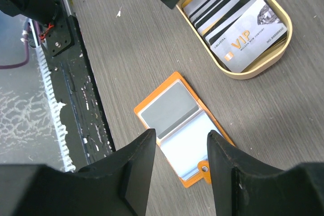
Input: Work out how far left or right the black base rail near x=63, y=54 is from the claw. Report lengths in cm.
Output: Something like 26.1 centimeters left.
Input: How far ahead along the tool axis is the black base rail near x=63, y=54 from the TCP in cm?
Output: Estimated 28.7 centimeters.
